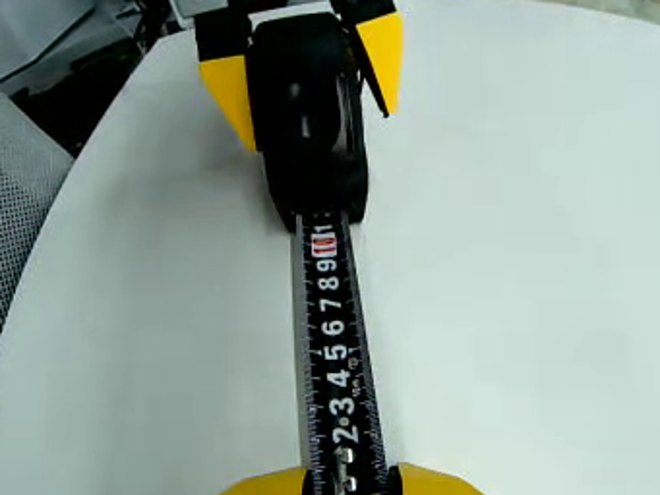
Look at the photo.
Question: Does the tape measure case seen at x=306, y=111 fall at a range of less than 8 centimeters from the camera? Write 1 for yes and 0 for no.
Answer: 0

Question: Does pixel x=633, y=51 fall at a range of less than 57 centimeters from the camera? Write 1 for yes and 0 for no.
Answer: 1

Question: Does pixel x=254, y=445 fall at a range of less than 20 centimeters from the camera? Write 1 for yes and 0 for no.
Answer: 1

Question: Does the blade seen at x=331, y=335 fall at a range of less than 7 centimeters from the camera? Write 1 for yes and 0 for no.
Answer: 0

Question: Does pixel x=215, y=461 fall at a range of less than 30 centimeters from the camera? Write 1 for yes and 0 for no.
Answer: 1

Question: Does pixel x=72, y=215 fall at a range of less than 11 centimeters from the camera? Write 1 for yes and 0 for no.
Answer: 0

